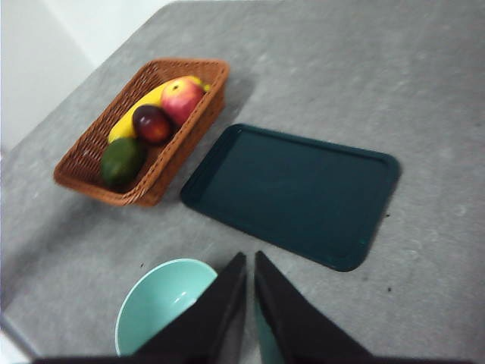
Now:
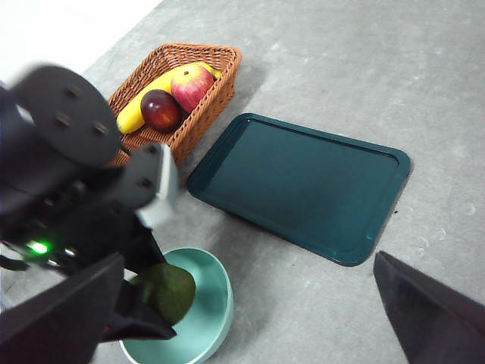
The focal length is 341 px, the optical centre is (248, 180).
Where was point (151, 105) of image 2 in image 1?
[142, 119]
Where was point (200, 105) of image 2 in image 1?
[190, 118]
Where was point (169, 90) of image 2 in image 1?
[159, 105]
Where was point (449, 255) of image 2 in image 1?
[441, 255]
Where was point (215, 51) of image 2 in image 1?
[204, 64]
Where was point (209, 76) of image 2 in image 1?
[198, 89]
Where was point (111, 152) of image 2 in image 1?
moved
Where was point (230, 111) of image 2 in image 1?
[221, 123]
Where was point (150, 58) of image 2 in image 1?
[140, 73]
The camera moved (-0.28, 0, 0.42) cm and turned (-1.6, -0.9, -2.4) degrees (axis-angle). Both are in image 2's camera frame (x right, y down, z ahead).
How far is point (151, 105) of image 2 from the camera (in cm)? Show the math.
Same point in image 1: (142, 119)
Lens distortion: small
Without the rotation = (142, 119) rotated by (1.6, 0.9, 2.4) degrees = (150, 105)
Parallax in x = 150 − 151 = -1 px, too small to triangulate
Estimated depth ≈ 51.9 cm
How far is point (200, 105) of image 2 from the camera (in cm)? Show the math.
Same point in image 1: (190, 118)
Lens distortion: small
Without the rotation = (190, 118) rotated by (1.6, 0.9, 2.4) degrees = (198, 106)
Parallax in x = 198 − 200 = -2 px, too small to triangulate
Estimated depth ≈ 49.6 cm
